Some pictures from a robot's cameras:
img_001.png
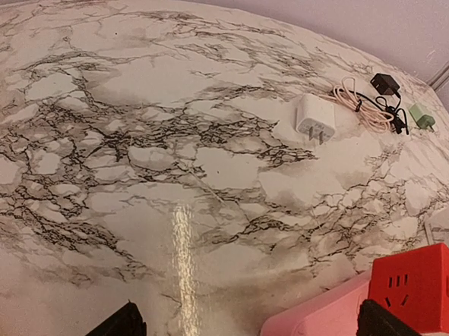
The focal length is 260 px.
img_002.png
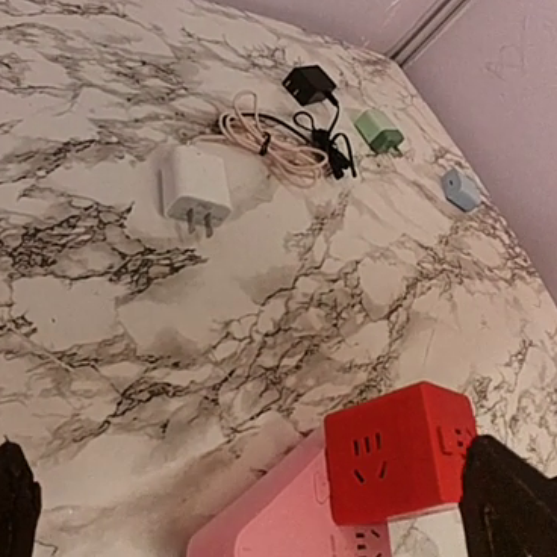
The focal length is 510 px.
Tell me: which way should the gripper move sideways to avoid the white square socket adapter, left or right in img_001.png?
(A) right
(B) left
(B) left

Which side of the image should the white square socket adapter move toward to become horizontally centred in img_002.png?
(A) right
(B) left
(A) right

